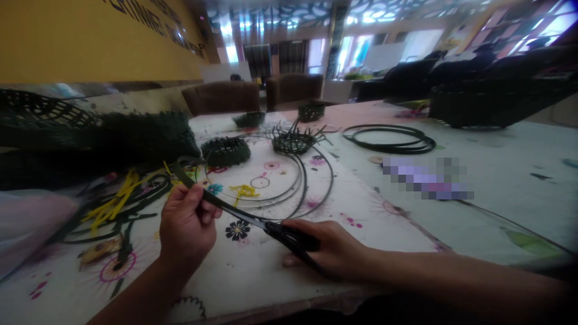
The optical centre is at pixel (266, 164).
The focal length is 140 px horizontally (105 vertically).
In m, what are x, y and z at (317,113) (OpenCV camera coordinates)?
(0.285, -0.383, 0.789)

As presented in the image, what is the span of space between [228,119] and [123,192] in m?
0.824

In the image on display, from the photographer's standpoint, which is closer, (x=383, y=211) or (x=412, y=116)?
(x=383, y=211)

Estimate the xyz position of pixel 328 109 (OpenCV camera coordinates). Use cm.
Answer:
(44.4, -53.7, 101.8)

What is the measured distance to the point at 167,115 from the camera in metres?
0.401

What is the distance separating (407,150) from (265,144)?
1.684 ft

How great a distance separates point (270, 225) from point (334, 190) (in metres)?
0.218

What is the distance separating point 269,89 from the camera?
58.33 inches

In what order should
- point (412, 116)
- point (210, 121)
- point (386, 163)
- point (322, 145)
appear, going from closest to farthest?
point (386, 163)
point (322, 145)
point (412, 116)
point (210, 121)

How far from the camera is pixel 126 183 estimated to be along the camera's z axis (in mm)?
431

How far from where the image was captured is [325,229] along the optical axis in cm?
18.9

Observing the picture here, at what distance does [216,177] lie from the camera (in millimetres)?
450

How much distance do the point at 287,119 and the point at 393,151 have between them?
24.22 inches

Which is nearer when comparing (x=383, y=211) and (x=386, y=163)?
(x=383, y=211)

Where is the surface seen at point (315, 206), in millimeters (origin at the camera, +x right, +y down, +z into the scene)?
(107, 121, 314)

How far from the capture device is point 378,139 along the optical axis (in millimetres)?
560

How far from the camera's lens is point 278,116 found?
0.995 meters

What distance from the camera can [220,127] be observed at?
0.882m

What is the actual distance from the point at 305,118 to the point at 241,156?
551 millimetres

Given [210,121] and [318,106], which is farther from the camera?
[210,121]

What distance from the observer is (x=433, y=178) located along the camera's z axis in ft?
1.171

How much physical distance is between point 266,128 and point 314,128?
0.872 ft

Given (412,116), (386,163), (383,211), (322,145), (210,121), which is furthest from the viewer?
(210,121)
